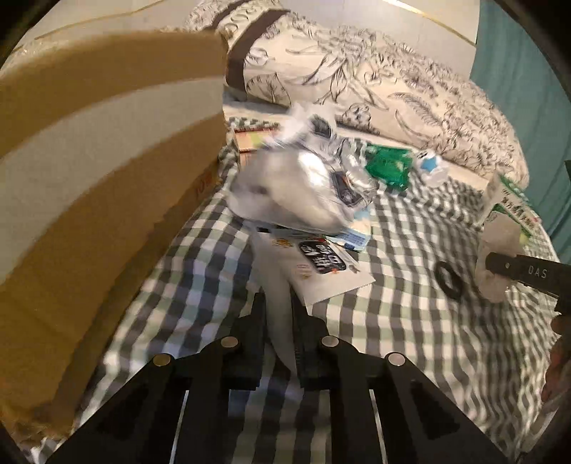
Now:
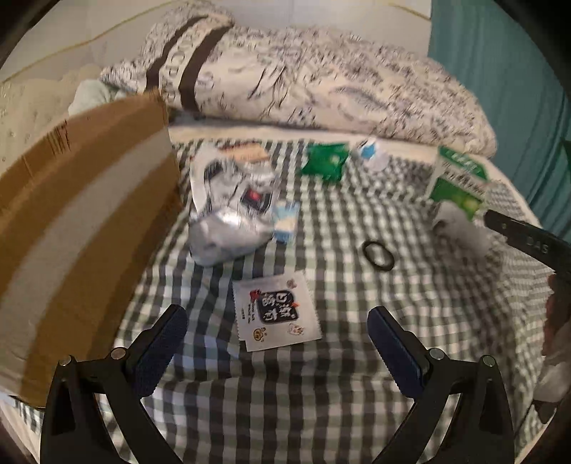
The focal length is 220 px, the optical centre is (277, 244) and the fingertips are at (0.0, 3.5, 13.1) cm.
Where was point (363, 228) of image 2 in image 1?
[431, 246]
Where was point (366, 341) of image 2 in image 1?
[440, 381]
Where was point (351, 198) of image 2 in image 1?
[415, 210]
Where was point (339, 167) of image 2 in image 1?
[404, 174]
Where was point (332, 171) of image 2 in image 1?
[396, 177]
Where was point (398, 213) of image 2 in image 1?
[459, 236]
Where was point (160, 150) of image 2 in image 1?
[210, 101]
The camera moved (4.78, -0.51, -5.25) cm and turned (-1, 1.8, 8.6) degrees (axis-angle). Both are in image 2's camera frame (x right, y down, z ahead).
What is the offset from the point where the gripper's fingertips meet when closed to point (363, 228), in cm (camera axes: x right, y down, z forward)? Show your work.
Match in image 1: (431, 246)
Lens distortion: too large to triangulate
Depth ~ 23.4 cm
Right of the camera ~ 9.7 cm
Down from the camera ~ -1.8 cm
Offset = (right, down, depth) - fingertips = (9.7, -1.8, 23.4) - (0.0, 3.5, 13.1) = (9.7, -5.3, 10.3) cm
Would the fingertips close on that exact spot? no
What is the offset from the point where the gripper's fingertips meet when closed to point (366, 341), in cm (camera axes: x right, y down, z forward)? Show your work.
Match in image 1: (440, 381)
Lens distortion: too large to triangulate
Depth ~ 15.3 cm
Right of the camera ~ 7.2 cm
Down from the camera ~ 7.8 cm
Offset = (right, down, depth) - fingertips = (7.2, 7.8, 15.3) - (0.0, 3.5, 13.1) = (7.2, 4.3, 2.2) cm
Would the fingertips close on that exact spot? no
